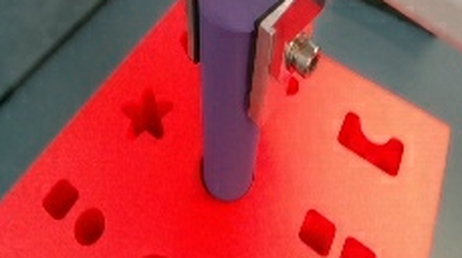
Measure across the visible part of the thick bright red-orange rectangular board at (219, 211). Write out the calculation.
Physical size ≈ 24.9 cm
Edge pixels: (25, 177), (428, 249)
Size in pixels = √((428 − 25)² + (249 − 177)²) = 409 px
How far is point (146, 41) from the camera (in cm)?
26.0
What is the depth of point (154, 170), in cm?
20.5
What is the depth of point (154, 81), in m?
0.241
